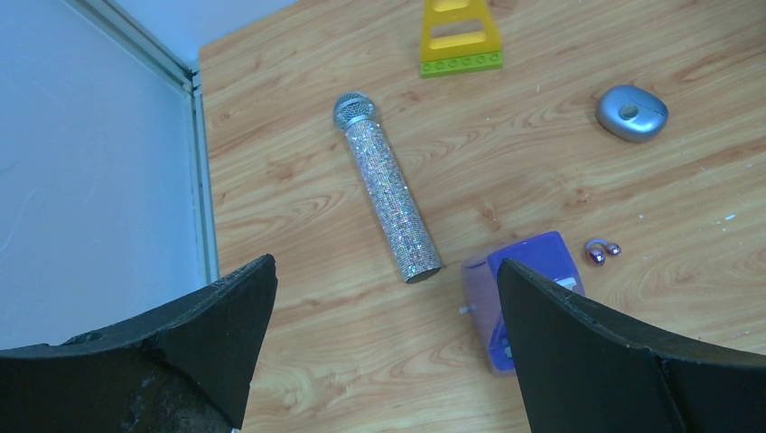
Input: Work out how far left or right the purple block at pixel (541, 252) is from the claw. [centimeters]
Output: right: 7.5 cm
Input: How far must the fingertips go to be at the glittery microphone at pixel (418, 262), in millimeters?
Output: roughly 228 mm
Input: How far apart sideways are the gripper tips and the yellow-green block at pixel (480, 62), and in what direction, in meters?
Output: right: 0.105 m
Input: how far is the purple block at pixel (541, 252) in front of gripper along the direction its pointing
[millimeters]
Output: roughly 28 mm
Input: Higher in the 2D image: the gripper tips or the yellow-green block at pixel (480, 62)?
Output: the yellow-green block at pixel (480, 62)
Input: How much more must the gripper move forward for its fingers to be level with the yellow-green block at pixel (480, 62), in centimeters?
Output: roughly 34.8 cm
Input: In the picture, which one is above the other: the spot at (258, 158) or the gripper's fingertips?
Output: the spot at (258, 158)
